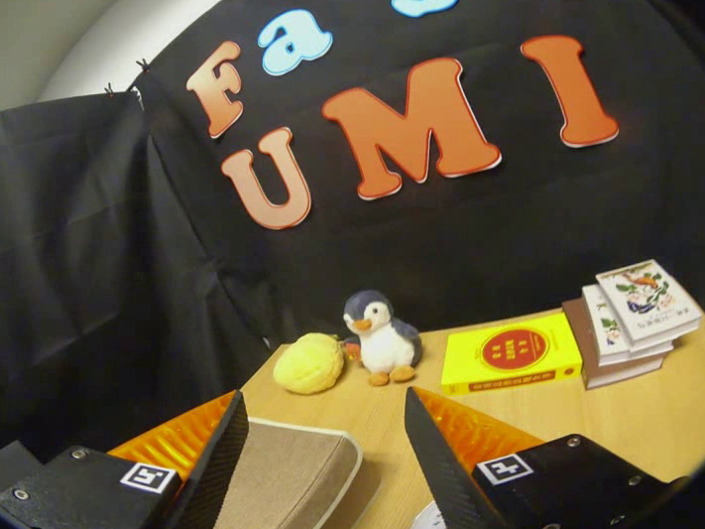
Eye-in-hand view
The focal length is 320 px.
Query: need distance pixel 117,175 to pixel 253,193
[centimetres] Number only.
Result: 56.0
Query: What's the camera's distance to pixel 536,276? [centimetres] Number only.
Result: 70.6
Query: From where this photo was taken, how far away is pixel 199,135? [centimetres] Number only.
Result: 98.5
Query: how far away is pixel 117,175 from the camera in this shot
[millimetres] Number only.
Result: 937
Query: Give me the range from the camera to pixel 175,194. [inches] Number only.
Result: 43.6
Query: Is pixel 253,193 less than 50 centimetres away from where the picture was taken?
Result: no
